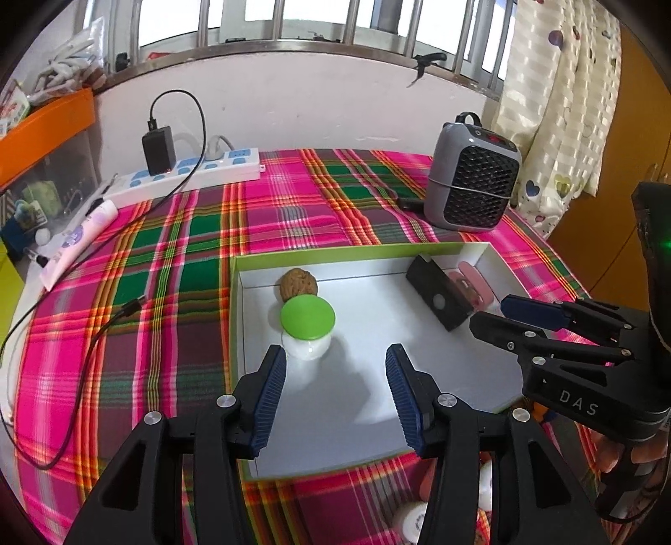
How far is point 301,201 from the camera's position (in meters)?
0.30

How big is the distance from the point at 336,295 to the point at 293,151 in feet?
1.10

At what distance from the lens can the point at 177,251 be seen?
0.727 feet

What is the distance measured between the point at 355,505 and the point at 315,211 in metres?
0.28

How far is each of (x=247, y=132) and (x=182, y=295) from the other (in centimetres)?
38.2

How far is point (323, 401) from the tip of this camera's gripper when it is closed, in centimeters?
4.3

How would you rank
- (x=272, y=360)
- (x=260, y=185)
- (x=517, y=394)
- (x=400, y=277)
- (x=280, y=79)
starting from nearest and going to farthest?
1. (x=272, y=360)
2. (x=517, y=394)
3. (x=400, y=277)
4. (x=260, y=185)
5. (x=280, y=79)

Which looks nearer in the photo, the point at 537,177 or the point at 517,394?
the point at 517,394

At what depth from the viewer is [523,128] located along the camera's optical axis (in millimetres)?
453

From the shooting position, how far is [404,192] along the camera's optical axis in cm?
35.1

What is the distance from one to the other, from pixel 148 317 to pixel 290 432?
144 mm

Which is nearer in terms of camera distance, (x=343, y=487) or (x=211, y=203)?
(x=343, y=487)

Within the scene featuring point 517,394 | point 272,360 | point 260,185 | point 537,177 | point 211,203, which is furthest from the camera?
point 537,177

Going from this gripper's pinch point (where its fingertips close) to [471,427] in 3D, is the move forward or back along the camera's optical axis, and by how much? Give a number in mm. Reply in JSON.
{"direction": "back", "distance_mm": 70}

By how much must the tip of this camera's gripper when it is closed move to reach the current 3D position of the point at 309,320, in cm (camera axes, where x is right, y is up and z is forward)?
(-1.5, 1.3, 2.2)

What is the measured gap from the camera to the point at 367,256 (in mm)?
205

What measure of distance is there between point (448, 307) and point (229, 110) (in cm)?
48.3

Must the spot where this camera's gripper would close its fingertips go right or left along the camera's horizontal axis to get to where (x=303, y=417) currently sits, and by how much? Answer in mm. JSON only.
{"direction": "left", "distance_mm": 19}

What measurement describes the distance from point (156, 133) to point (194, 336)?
294 mm

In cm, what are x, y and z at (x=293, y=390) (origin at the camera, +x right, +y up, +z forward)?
(-2.6, -6.6, 15.2)

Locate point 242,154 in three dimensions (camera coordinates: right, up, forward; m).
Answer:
(-0.140, 0.197, 0.336)

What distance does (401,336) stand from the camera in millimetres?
188

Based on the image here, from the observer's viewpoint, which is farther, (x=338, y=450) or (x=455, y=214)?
(x=455, y=214)

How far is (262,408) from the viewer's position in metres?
0.08

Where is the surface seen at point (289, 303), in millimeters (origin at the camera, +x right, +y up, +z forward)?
(-28, -11, 159)

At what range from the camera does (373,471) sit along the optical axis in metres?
0.12

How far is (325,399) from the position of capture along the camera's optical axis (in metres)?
0.15
